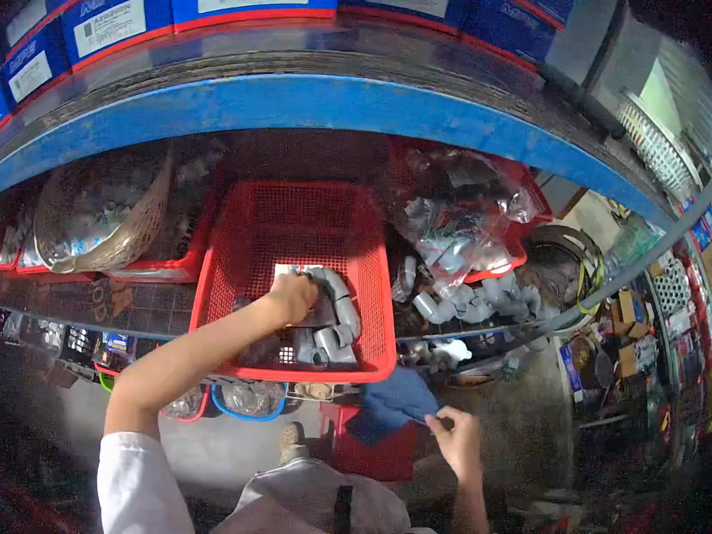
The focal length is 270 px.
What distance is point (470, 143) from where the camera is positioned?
0.447 feet

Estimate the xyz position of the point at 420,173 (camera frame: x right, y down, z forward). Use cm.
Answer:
(11.2, -15.9, 44.0)

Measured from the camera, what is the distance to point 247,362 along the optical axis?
0.372 meters

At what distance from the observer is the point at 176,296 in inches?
17.04

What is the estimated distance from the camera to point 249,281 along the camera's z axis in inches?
18.46

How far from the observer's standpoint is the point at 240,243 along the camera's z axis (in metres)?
0.464

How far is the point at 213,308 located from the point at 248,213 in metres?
0.185

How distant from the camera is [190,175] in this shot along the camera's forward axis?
0.408 meters

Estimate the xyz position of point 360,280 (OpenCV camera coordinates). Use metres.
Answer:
(0.008, 0.025, 0.502)

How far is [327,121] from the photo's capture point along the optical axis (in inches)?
4.65

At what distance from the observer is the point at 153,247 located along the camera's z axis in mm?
351

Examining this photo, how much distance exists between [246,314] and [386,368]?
188 mm

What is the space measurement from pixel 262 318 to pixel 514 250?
1.743 ft

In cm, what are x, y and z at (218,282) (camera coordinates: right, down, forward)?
(-21.7, 2.4, 39.2)

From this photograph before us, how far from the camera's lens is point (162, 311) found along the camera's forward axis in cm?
41.2
